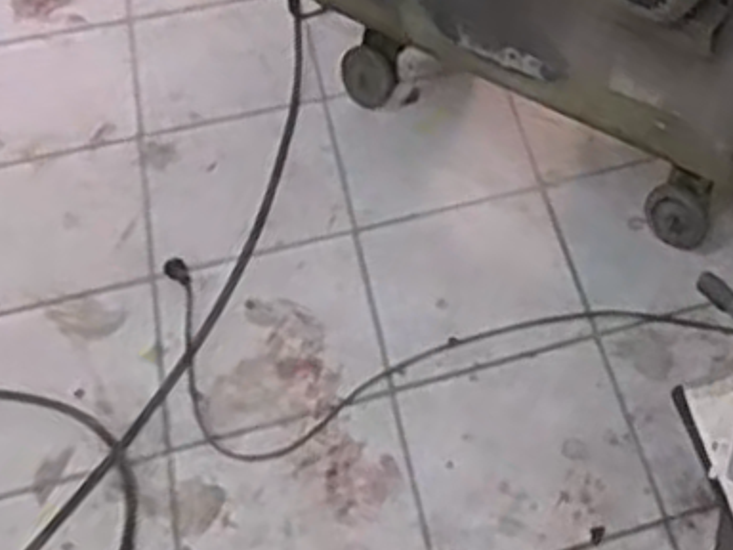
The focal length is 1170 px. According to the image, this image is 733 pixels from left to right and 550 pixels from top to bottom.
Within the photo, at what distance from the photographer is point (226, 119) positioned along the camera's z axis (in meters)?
2.166

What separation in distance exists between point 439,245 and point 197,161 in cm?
46.9

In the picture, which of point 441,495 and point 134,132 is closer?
point 441,495

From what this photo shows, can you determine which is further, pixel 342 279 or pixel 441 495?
pixel 342 279

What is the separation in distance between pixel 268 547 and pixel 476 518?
0.269 metres

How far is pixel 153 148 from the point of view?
7.039 feet

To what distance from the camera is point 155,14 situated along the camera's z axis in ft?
7.967

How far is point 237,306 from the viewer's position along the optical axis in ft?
6.193

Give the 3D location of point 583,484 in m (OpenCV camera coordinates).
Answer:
(0.294, 0.285, 1.592)

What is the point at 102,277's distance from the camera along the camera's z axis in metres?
1.959

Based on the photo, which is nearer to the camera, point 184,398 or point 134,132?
point 184,398

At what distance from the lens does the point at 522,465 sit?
1.634 m

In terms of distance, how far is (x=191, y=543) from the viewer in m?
1.650

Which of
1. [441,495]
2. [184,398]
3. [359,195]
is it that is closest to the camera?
[441,495]

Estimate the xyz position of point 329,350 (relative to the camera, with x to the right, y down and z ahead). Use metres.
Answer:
(-0.047, 0.110, 1.812)

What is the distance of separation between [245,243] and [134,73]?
0.500 metres

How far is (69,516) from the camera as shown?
1.710 metres

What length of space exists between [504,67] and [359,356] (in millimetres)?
479

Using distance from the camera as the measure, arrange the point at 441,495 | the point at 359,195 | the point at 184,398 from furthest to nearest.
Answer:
the point at 359,195 → the point at 184,398 → the point at 441,495

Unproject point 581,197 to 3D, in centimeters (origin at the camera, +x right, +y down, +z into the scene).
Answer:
(35.2, -12.7, 191.8)

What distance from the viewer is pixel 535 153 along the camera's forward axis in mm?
1982

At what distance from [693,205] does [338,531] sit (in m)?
0.706

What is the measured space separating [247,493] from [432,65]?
0.900 meters
